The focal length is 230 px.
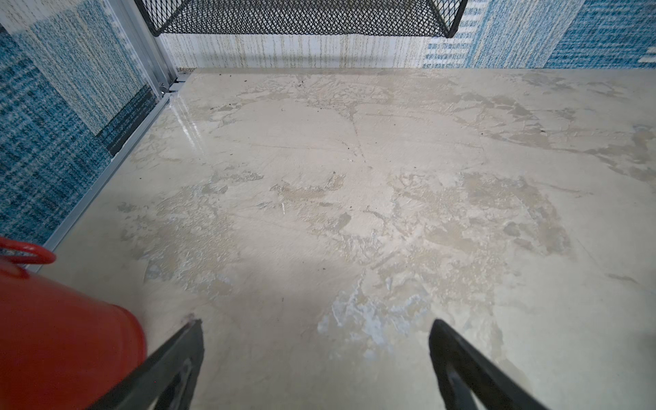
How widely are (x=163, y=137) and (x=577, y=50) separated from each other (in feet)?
1.961

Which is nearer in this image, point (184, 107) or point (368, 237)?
point (368, 237)

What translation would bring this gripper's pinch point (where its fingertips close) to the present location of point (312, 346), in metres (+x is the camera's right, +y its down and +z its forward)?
(-0.003, 0.036, 0.048)

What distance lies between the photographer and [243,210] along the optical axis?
0.204 meters

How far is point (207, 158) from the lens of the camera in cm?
24.6

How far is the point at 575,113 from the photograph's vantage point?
0.276 meters

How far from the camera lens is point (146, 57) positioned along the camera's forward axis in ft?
1.116

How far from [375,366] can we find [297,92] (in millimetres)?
303

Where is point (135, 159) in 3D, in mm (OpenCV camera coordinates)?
(-198, -41, 251)

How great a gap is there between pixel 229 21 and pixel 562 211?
0.403m

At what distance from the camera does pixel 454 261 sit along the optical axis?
17.3 cm

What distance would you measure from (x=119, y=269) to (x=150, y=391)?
156 millimetres

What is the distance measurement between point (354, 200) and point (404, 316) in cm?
9.5

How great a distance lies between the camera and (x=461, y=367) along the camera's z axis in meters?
0.079

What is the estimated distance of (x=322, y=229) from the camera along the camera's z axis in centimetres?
19.2

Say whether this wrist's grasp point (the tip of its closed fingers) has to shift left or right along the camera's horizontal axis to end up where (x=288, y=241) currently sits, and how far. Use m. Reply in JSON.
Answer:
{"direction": "left", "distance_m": 0.024}

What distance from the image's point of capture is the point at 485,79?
327 millimetres

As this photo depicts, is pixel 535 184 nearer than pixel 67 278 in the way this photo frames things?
No

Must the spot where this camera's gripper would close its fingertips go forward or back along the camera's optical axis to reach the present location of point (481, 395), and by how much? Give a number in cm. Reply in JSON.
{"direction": "back", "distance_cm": 2.6}

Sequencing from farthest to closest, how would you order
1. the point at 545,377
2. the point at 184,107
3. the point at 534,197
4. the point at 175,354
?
the point at 184,107, the point at 534,197, the point at 545,377, the point at 175,354

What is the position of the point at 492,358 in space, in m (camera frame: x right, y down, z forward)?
(0.105, 0.090, 0.138)

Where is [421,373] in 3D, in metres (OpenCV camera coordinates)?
(0.061, 0.096, 0.135)

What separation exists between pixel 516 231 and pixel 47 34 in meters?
0.497

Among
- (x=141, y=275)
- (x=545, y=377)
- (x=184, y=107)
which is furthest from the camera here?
(x=184, y=107)

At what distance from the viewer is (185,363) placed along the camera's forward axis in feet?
0.252

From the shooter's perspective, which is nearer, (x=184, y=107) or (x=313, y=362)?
(x=313, y=362)

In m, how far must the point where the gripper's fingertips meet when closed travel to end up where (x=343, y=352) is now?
0.062
